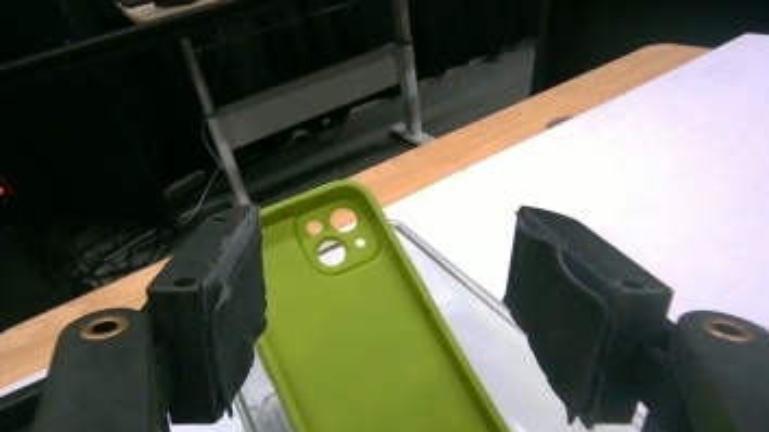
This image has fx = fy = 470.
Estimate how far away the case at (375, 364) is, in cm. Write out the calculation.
Actual size ≈ 7.3 cm
Endpoints: (289, 414), (446, 324)
Size in the image = √((446 − 289)² + (414 − 324)²) = 181 px
Distance = focal length × actual size ÷ size in the image = 470 × 7.3 ÷ 181 = 19.0 cm
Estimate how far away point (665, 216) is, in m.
0.309
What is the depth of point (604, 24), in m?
1.241
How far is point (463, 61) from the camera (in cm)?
236.0
